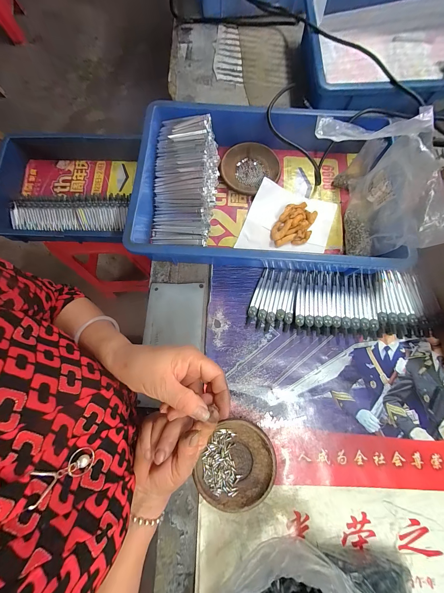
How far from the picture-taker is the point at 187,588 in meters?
0.30

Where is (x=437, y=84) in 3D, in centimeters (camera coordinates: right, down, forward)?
(38.0, -37.3, 40.1)

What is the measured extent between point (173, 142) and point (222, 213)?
0.469ft

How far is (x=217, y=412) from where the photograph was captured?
23.7 centimetres

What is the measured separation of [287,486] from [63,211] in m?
0.75

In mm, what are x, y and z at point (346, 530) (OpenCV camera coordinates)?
(173, 324, 315)

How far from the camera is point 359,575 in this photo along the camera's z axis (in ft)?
0.90

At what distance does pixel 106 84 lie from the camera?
1262 mm

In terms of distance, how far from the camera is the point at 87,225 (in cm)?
58.7

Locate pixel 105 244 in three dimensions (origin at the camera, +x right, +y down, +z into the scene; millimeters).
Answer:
(-323, -145, 630)

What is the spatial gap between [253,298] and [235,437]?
0.709 feet

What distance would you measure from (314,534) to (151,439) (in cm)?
27.6

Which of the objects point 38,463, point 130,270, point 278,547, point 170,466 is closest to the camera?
point 38,463

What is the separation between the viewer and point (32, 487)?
17.4cm

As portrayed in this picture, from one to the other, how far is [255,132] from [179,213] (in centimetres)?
22.3

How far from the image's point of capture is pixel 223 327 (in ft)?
1.26

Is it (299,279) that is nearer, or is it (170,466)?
(170,466)

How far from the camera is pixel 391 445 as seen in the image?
34.0 cm

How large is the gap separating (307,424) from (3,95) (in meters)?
2.03

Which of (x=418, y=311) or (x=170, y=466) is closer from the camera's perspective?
(x=170, y=466)

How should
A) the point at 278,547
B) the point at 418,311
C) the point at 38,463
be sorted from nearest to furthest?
the point at 38,463
the point at 278,547
the point at 418,311

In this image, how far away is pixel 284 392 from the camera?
0.36 metres

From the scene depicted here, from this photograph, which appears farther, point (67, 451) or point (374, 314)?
point (374, 314)
